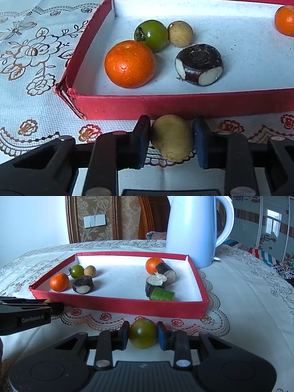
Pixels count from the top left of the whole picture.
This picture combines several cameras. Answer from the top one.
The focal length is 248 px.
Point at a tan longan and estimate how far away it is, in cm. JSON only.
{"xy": [172, 137], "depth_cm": 13.6}
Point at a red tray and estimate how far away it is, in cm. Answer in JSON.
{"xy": [233, 100], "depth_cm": 17.1}
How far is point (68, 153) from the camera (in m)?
0.083
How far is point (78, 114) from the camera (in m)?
0.174
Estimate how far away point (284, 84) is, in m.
0.220
